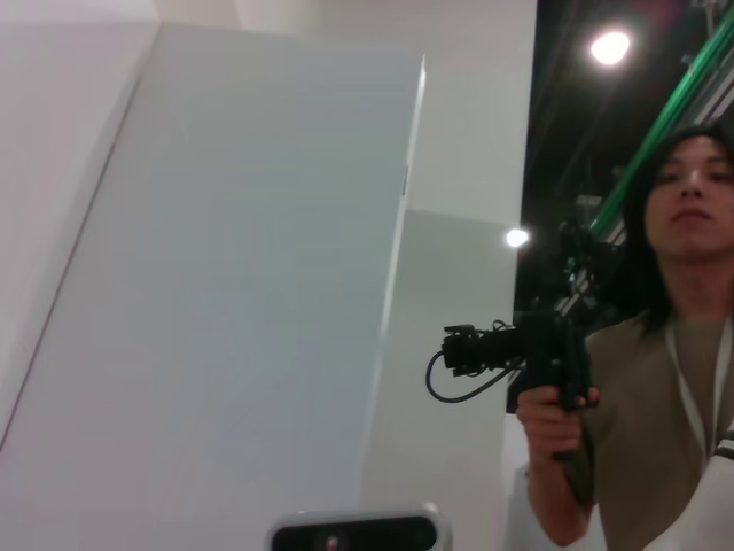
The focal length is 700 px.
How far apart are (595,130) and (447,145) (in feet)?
7.03

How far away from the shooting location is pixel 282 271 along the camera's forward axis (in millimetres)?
830

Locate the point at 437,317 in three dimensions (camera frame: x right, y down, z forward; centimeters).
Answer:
(20.7, 10.2, 184.3)

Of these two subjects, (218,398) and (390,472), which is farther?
(390,472)

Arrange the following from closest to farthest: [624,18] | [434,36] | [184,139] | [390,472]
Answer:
[184,139], [390,472], [434,36], [624,18]

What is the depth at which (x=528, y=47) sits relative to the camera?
2238 millimetres

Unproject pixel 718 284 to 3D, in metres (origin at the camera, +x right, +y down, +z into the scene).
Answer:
(0.514, 0.007, 1.010)

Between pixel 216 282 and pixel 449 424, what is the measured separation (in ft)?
3.44

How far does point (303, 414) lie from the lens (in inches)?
30.03

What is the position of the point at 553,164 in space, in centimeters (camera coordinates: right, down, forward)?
(115.2, -67.8, 416.6)

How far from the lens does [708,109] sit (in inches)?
109.72

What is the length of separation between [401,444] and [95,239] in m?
1.06

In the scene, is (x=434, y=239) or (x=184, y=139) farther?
(x=434, y=239)

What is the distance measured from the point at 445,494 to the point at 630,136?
2.82 metres

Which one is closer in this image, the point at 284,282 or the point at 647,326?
the point at 284,282

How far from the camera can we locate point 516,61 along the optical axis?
2213 millimetres

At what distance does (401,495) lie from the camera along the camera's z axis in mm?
1657

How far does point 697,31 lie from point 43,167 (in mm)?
3309

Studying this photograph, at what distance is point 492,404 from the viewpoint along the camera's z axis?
1.75m

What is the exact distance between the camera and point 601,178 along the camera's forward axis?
411.6cm

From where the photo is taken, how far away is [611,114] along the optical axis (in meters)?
3.77

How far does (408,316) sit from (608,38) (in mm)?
2202

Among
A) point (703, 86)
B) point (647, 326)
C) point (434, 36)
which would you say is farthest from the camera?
point (703, 86)
